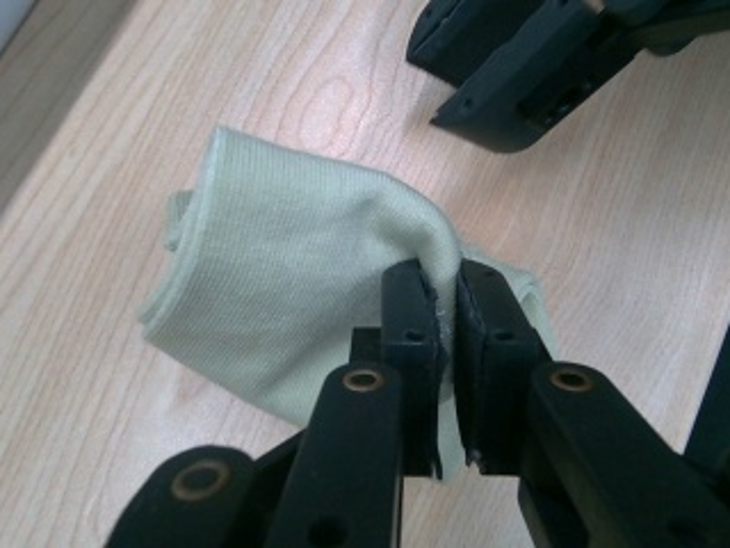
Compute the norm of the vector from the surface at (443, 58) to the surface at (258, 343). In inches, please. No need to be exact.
3 inches

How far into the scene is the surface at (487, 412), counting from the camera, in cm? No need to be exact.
7 centimetres

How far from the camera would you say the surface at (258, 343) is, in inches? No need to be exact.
4 inches

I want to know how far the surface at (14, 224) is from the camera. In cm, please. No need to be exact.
14 centimetres

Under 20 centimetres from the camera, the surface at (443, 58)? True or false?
true

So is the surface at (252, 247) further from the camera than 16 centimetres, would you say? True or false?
false

